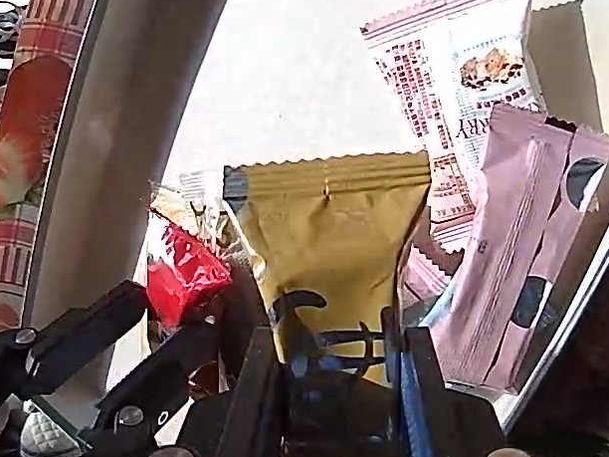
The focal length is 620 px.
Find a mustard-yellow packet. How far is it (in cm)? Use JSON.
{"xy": [327, 229], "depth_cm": 11.5}
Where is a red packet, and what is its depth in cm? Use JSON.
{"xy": [189, 274], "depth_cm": 20.1}
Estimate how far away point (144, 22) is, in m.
0.259
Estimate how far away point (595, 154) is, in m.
0.184
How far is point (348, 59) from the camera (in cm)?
22.9
